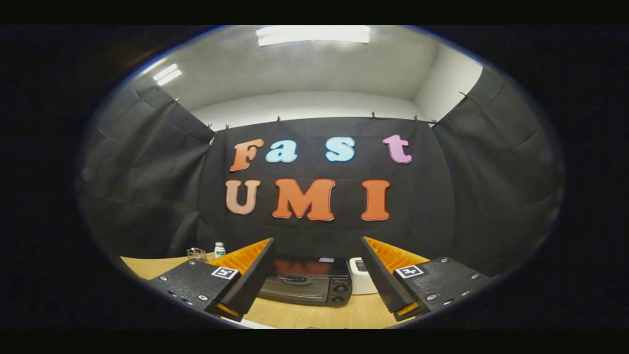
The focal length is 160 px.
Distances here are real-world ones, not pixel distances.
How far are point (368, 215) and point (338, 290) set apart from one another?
1.821 feet

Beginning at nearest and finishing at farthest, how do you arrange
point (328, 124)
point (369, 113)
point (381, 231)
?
point (381, 231), point (328, 124), point (369, 113)

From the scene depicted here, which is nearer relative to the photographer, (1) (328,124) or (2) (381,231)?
(2) (381,231)

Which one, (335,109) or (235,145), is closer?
(235,145)

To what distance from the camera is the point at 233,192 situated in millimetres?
1032

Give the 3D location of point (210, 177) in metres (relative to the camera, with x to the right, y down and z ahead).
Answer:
(-0.848, -0.005, 1.094)

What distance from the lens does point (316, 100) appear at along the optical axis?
1.742 metres

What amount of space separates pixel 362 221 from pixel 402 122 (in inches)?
35.12

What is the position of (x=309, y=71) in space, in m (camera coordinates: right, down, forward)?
(-0.076, -1.448, 1.505)

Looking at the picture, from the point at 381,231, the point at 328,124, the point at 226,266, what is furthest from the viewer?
the point at 328,124

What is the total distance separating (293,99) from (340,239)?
1842 millimetres

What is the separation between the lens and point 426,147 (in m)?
0.910

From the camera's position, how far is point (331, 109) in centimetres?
167.1

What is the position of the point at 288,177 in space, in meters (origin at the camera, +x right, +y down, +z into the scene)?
(-0.160, 0.007, 0.993)

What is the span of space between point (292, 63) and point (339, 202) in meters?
1.790

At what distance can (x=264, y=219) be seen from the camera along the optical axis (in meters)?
0.921

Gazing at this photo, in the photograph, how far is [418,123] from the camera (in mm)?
992

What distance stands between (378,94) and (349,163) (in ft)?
5.148

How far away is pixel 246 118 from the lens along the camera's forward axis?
170.4 centimetres

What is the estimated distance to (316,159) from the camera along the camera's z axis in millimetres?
1017

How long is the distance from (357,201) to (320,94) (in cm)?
164.6

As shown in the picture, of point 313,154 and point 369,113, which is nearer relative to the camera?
point 313,154

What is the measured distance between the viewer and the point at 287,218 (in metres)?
0.901
